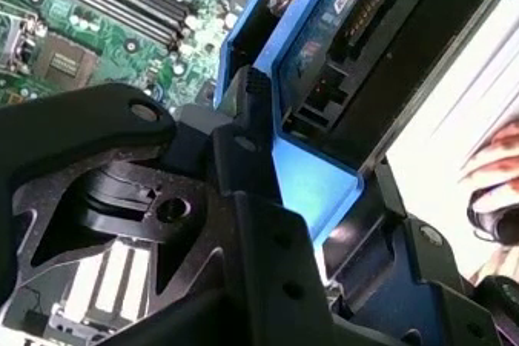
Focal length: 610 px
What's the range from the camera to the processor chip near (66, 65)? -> 18.1 inches
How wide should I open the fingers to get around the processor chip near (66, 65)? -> 1.6 inches
